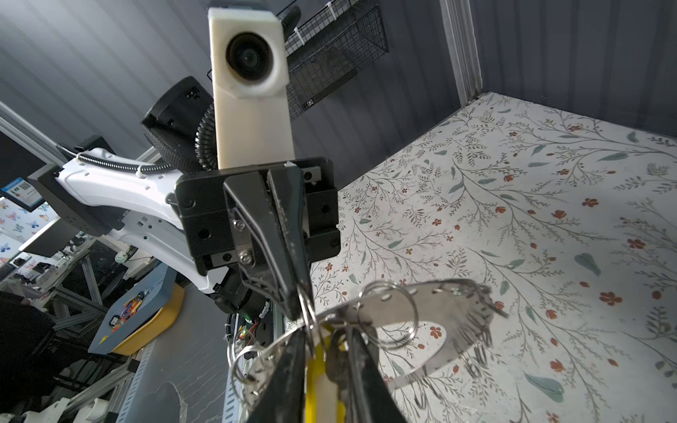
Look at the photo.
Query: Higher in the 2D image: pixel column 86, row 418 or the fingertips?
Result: The fingertips.
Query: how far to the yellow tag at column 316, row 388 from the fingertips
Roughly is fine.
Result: Approximately 2 cm.
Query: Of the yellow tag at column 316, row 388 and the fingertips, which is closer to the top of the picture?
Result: The fingertips.
